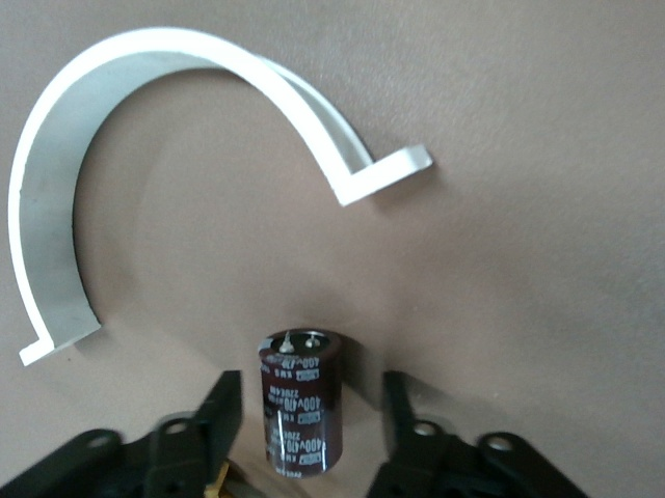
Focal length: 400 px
Prompt: How far from the camera would you say the spot at 152,176 is?
Response: About 17.0 cm.

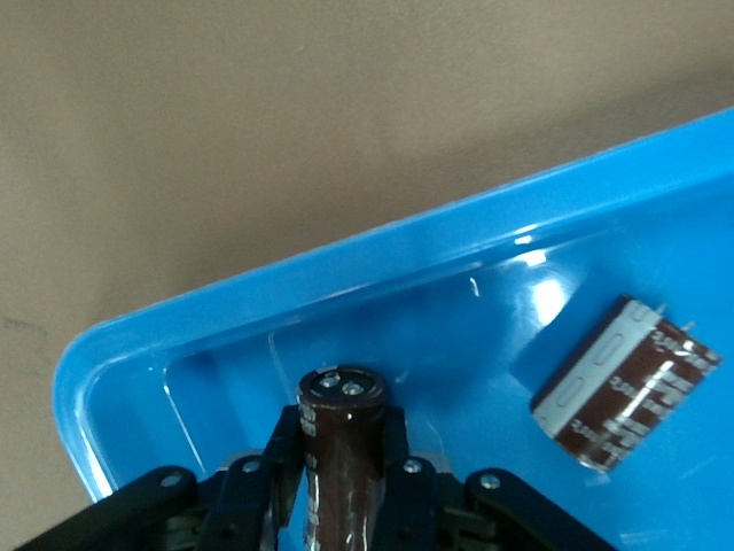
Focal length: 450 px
Prompt: How far from the camera would you say the spot at 383,455 is?
Response: About 14.2 cm.

